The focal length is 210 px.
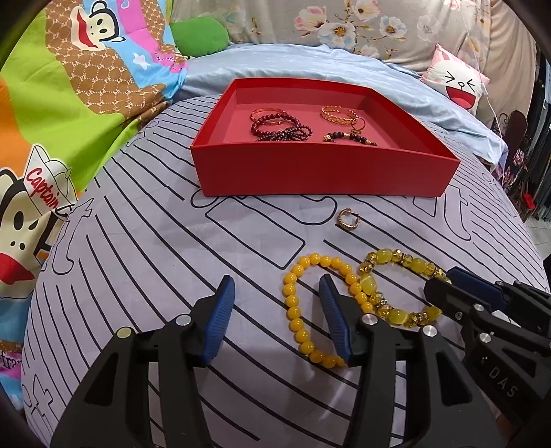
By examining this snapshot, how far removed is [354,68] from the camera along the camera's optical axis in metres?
0.556

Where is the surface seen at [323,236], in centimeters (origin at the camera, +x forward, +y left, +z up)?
(14.9, -3.4, -0.9)

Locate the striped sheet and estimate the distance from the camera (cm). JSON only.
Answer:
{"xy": [138, 262], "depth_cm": 12.9}

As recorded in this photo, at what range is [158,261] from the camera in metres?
0.131

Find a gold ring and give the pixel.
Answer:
(349, 218)

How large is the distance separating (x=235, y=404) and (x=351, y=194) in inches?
6.94

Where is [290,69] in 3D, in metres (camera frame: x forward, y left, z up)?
(0.407, -0.034, 0.368)

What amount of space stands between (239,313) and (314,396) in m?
0.065

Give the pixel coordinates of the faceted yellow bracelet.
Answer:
(396, 286)

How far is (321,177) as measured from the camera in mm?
157

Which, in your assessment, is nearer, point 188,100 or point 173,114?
point 173,114

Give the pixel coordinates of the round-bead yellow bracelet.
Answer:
[310, 303]

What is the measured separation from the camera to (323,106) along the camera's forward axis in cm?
31.7

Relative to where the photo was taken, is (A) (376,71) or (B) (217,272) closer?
(B) (217,272)

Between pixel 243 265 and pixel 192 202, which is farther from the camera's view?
pixel 192 202

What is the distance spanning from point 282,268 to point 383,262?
7.1 cm

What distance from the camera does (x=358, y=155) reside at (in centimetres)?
14.0

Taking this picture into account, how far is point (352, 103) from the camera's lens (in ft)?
1.035

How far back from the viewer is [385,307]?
11.1cm

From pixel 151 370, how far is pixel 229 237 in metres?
0.104

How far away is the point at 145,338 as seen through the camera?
0.065 meters

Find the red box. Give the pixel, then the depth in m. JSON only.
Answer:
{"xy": [324, 169], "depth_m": 0.151}
